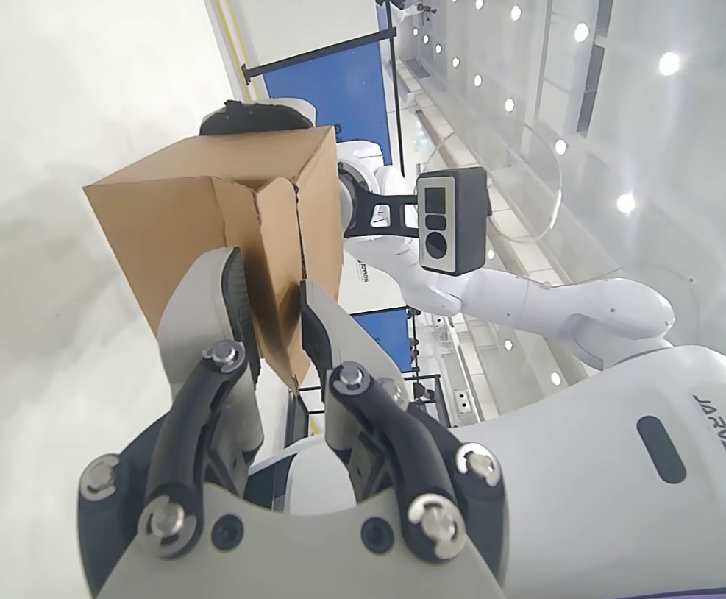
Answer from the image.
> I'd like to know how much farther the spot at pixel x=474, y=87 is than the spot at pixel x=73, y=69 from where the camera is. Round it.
623 centimetres
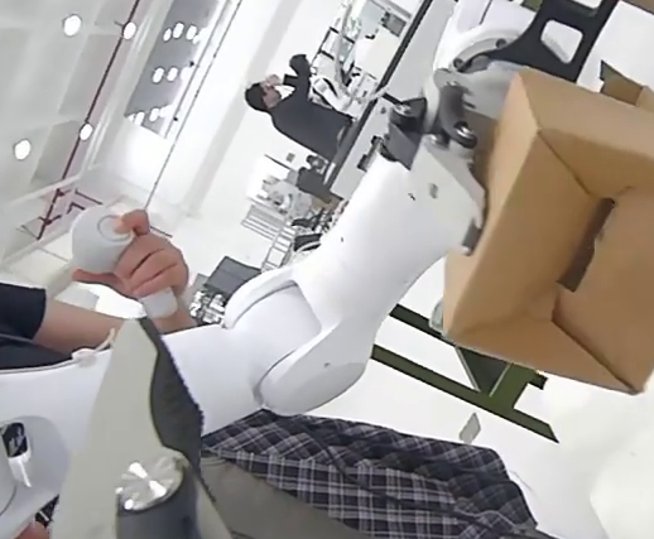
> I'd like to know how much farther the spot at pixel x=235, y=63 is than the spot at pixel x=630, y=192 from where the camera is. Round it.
578 centimetres
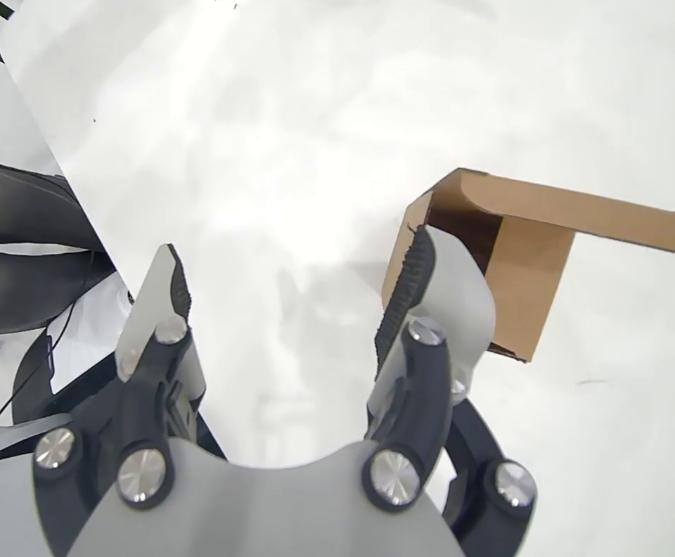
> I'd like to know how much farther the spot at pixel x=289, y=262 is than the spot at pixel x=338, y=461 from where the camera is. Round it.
23 centimetres
